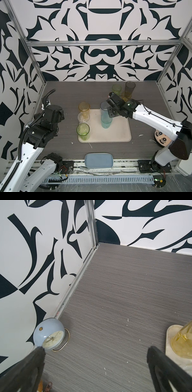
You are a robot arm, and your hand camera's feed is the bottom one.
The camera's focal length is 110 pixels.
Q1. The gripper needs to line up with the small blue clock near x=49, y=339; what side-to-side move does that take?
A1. left by 0.125 m

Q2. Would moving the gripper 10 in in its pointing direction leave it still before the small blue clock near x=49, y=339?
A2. no

